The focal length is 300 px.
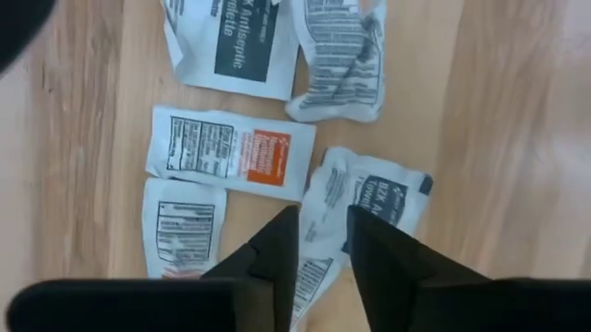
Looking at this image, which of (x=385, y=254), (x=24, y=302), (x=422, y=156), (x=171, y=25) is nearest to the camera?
(x=24, y=302)

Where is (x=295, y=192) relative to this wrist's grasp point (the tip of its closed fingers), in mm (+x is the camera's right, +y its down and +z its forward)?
(-11, -10, 12)

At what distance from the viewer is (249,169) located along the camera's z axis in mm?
118

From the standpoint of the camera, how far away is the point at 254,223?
0.124 meters

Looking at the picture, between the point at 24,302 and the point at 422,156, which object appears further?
the point at 422,156

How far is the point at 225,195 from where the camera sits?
4.68 inches

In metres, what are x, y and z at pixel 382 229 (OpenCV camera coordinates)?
(0.024, 0.017, 0.084)

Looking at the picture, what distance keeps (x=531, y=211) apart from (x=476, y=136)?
47 mm

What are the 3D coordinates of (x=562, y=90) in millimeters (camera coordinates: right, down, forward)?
(116, -34, 129)

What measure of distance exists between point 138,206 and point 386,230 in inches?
3.72

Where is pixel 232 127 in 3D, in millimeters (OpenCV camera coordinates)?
(-25, -16, 115)

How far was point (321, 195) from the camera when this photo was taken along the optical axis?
124mm

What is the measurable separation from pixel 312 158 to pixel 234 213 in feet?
0.129

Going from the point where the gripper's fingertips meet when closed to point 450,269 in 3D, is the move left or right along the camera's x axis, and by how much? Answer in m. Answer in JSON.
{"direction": "right", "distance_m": 0.022}

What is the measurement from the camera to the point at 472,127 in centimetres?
12.8

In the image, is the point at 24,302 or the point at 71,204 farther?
the point at 71,204

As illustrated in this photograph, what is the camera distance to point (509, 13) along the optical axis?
121 millimetres

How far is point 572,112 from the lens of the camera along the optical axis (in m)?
0.131

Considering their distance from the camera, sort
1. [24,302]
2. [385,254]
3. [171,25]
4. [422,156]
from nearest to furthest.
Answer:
[24,302]
[385,254]
[171,25]
[422,156]

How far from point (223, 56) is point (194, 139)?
0.033 metres

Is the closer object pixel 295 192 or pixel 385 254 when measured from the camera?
pixel 385 254

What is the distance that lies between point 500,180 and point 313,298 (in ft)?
0.324

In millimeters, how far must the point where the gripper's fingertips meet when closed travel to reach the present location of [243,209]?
35

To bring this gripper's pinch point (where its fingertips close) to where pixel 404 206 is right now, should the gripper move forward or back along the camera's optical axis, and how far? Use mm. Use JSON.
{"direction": "forward", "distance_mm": 20}

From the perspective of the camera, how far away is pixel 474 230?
0.135m

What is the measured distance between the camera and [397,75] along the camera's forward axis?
0.396 ft

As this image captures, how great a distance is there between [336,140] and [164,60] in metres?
0.072
